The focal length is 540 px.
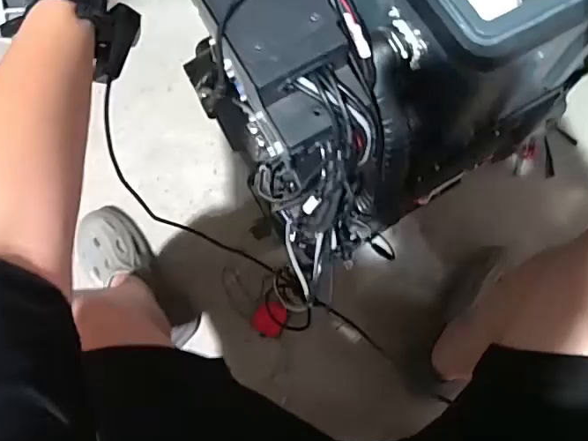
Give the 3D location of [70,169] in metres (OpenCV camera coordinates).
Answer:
(-0.150, -0.034, 0.340)

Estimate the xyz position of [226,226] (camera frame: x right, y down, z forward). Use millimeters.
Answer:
(-122, 11, 971)

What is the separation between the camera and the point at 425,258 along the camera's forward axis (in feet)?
3.18

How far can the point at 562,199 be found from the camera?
94.3 centimetres

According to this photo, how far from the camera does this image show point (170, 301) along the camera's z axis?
98.6 cm

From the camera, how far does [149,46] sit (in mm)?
1047

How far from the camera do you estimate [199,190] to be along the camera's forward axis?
3.228 ft

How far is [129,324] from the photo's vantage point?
49.8cm

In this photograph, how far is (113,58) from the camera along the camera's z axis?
0.43m

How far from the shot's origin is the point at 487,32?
0.41 metres

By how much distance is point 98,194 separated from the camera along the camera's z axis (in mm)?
1022

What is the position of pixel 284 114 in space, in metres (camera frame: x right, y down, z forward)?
(-0.008, -0.086, 0.439)
